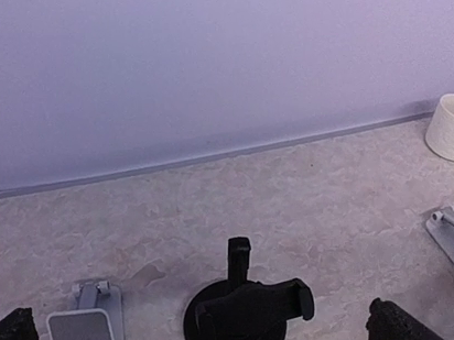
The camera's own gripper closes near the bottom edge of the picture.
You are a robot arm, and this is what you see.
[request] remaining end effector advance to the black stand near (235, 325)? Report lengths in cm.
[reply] 9.7 centimetres
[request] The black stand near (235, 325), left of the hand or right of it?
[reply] right
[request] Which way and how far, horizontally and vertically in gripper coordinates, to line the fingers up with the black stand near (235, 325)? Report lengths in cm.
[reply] right 2.4 centimetres; down 12.9 centimetres
